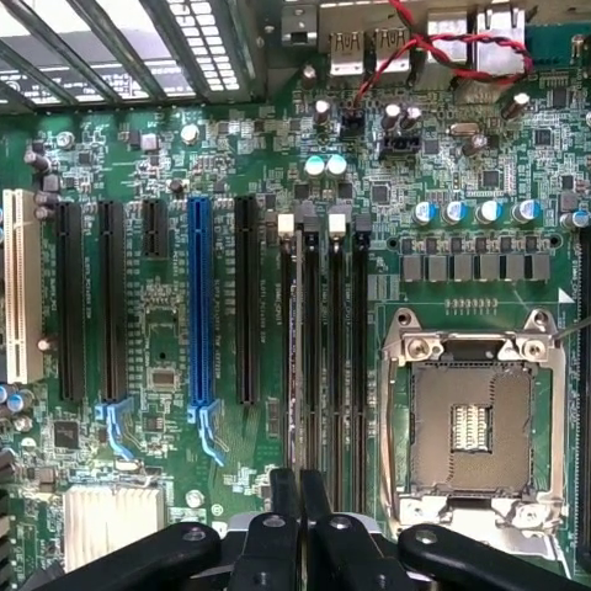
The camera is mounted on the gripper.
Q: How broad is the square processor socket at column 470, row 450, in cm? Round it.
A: I'd estimate 5 centimetres.
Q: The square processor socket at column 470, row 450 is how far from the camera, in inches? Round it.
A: Roughly 8 inches from the viewpoint.
